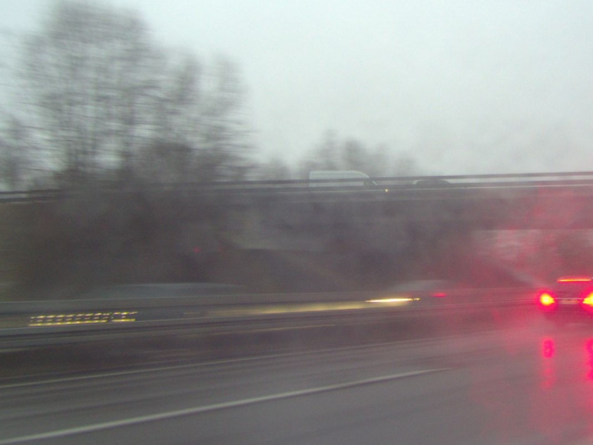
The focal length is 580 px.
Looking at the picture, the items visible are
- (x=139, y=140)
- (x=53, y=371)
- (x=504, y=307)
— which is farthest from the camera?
(x=139, y=140)

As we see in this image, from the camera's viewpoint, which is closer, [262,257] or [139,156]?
[139,156]

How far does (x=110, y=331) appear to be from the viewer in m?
10.6

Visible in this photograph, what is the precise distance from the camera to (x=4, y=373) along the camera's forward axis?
9.28 metres

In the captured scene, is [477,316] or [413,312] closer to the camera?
[413,312]

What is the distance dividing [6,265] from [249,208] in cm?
1603

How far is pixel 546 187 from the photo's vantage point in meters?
36.0

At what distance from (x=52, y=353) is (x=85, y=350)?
661 millimetres

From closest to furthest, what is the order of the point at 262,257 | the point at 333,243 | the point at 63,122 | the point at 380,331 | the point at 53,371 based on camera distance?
the point at 53,371 < the point at 380,331 < the point at 63,122 < the point at 262,257 < the point at 333,243

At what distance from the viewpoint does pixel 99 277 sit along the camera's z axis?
95.6ft

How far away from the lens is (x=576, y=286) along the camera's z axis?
567 inches

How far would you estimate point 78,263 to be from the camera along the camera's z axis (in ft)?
96.8

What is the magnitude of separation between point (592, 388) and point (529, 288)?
8.51 metres

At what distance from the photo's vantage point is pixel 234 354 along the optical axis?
454 inches

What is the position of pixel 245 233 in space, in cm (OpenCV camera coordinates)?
(-350, 73, 4042)

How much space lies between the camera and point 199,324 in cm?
1170

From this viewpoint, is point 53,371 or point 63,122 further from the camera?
point 63,122

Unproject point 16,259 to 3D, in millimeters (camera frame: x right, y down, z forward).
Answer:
(-14011, 1829, 30030)

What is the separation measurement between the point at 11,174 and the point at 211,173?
11188mm

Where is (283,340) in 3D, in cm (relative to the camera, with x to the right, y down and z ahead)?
(-27, 249, 1263)

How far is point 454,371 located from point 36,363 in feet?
22.4

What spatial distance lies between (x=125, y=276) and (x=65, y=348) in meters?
21.7

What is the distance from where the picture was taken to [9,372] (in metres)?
9.29
